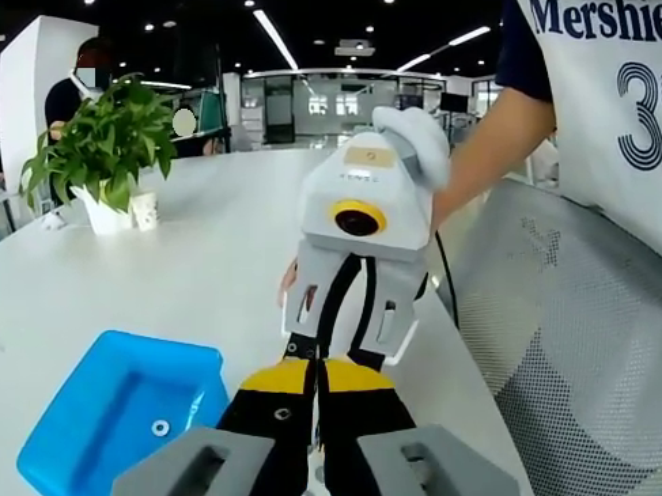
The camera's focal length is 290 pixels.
> What depth does the camera see the spot at pixel 219,63 at?
A. 412.0 cm B. 249.0 cm C. 150.5 cm D. 91.0 cm
C
> Who's farther from the camera here, the spot at pixel 458,457 or the spot at pixel 79,280?
A. the spot at pixel 458,457 B. the spot at pixel 79,280
B
> How far off is the spot at pixel 453,325 from whoever took this picture?
A. 29.0 cm B. 20.0 cm
A
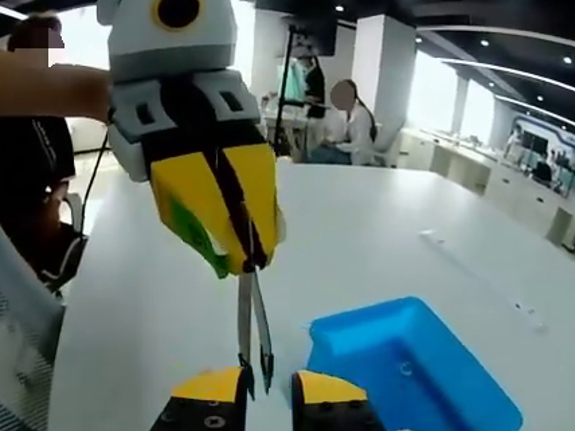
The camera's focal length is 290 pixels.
> What depth does the camera see the spot at pixel 368,151 at?
A. 221.2 cm B. 368.5 cm C. 614.0 cm
A
> Who's farther from the camera here, the spot at pixel 284,10 or the spot at pixel 308,57?
A. the spot at pixel 284,10 B. the spot at pixel 308,57
A
> How far off is the spot at pixel 470,121 from whoever took this picture?
A. 943.8 cm B. 2016.5 cm C. 441.7 cm D. 206.7 cm
C
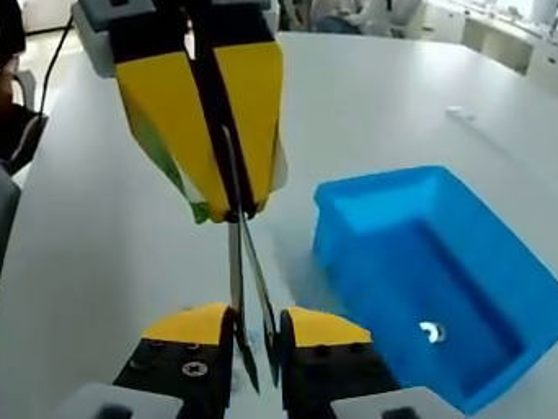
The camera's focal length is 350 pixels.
> What depth does the camera see the spot at pixel 304,111 at?
A. 42.8 cm B. 63.8 cm
A
> Who's farther from the camera here, the spot at pixel 46,35 or the spot at pixel 190,131?
A. the spot at pixel 190,131 B. the spot at pixel 46,35
B
> How far off is the spot at pixel 498,390 from whoever took this picture?
A. 6.7 cm B. 12.0 cm
B
